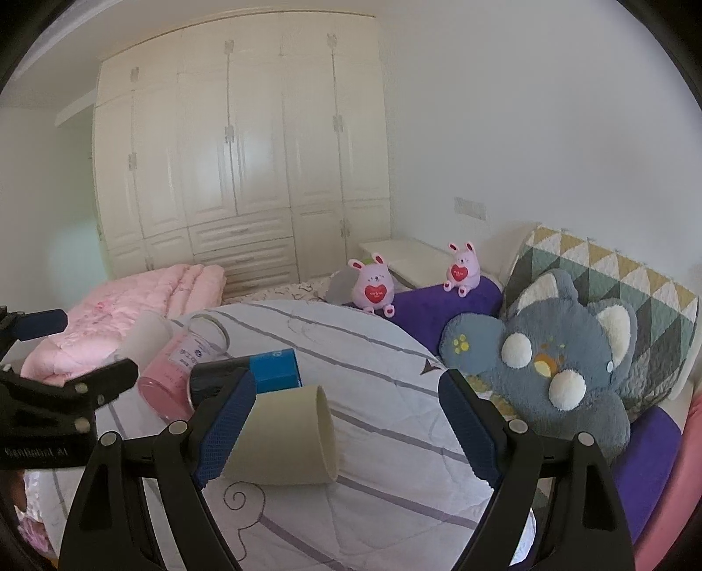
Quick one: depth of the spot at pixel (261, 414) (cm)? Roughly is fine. 17 cm, roughly.
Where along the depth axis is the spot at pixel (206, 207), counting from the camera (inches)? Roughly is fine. Approximately 67 in.
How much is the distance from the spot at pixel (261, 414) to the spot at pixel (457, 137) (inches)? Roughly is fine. It comes to 60 in.
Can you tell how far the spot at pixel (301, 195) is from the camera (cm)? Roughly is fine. Approximately 188 cm.
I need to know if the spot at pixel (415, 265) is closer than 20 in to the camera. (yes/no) No
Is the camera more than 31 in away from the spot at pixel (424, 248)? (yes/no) Yes
